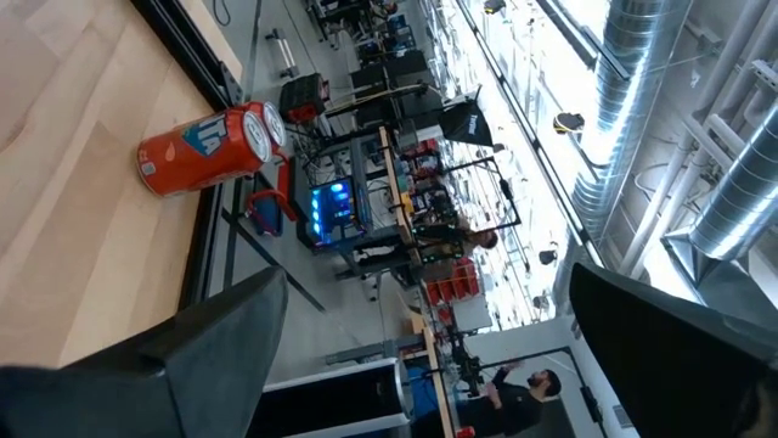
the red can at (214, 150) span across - 2.6 in.
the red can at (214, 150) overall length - 5.2 in.
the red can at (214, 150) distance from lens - 15.2 in.
